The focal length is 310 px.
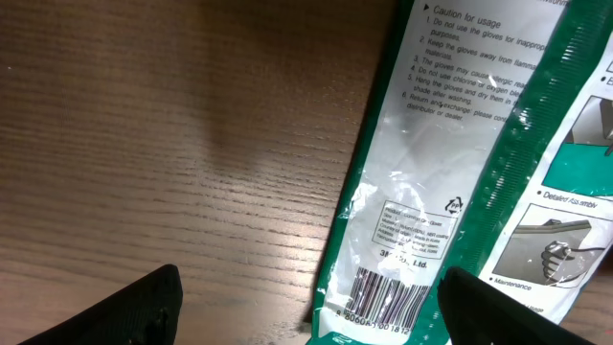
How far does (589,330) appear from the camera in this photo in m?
0.18

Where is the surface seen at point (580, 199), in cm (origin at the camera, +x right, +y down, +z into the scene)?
(11.6, 1.1, 13.1)

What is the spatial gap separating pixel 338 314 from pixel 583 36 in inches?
6.04

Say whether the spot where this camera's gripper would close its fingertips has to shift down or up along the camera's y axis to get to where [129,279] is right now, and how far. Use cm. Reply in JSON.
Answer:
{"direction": "down", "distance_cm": 2.1}

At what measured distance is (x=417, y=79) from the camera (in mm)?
119

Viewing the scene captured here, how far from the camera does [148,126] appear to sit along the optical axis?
132 millimetres

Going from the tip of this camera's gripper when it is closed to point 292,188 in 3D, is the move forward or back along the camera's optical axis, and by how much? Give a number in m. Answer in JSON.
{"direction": "forward", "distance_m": 0.047}

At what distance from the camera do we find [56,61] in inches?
4.84

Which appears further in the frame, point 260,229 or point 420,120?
point 260,229

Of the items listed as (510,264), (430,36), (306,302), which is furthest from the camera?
(306,302)

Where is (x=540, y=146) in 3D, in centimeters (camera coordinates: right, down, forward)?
(9.4, -1.1, 12.4)

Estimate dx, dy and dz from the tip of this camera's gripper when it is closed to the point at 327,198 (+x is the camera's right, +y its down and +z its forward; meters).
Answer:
(0.010, -0.022, 0.049)

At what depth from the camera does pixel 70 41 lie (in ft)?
0.40

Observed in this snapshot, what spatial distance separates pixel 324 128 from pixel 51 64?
11.3cm

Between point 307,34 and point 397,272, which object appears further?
point 397,272

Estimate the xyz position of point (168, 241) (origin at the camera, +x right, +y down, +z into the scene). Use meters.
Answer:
(-0.069, 0.034, 0.152)

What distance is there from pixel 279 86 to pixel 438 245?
3.91 inches

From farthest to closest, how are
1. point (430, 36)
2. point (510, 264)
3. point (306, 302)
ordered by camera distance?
point (306, 302) > point (510, 264) > point (430, 36)

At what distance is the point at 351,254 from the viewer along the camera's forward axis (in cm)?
14.7

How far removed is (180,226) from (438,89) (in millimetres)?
129

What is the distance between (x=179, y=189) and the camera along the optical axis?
0.467ft

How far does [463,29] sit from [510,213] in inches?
3.15

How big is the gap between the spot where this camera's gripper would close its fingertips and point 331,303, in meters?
0.07

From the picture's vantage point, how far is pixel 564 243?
13.9 centimetres

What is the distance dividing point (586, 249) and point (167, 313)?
17.6 cm

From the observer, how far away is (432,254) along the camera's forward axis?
142mm
